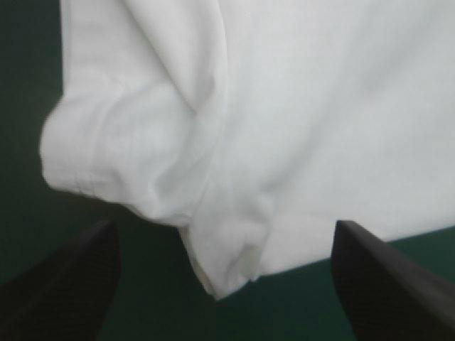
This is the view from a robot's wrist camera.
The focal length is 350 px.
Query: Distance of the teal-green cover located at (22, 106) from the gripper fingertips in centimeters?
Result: 11.2
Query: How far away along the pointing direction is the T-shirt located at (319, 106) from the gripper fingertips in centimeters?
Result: 5.6
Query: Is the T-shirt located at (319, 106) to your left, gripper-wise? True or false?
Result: false
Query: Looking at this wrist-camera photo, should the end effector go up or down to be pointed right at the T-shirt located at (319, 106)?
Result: up
